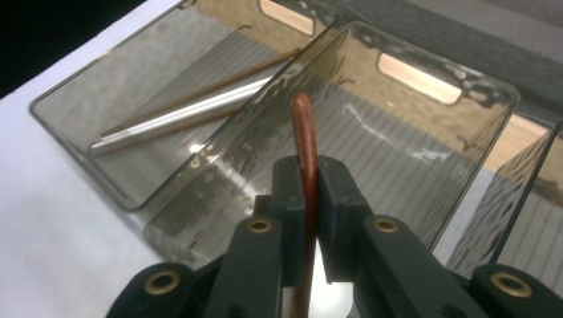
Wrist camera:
Query: Identify whichever of the spot at pixel (369, 131) and the spot at pixel (63, 58) lies farther from the camera. Answer in a sentence.
Result: In terms of distance to the camera, between the spot at pixel (369, 131) and the spot at pixel (63, 58) the larger belongs to the spot at pixel (63, 58).
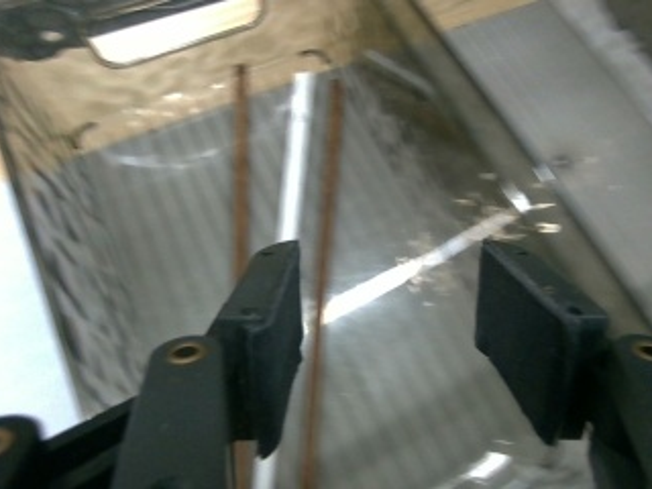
Query: Identify whichever of the spot at pixel (583, 412) and the spot at pixel (13, 225) lies farther from the camera. Answer in a sentence.
Result: In terms of distance to the camera, between the spot at pixel (583, 412) and the spot at pixel (13, 225) the larger belongs to the spot at pixel (13, 225).
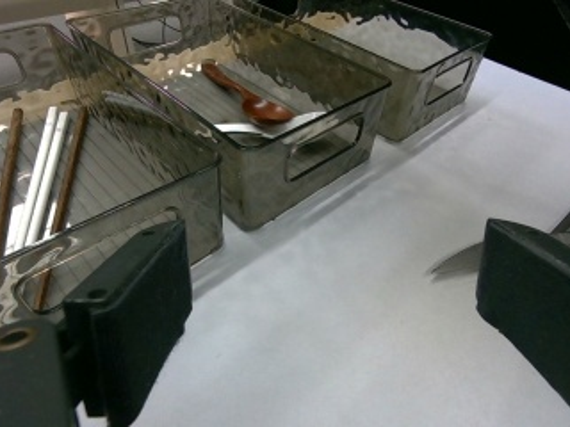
Query: Identify whichever of the spot at pixel (385, 198) and the spot at pixel (339, 281) lies farther from the camera. Answer in a sentence.
Result: In terms of distance to the camera, between the spot at pixel (385, 198) and the spot at pixel (339, 281) the larger belongs to the spot at pixel (385, 198).
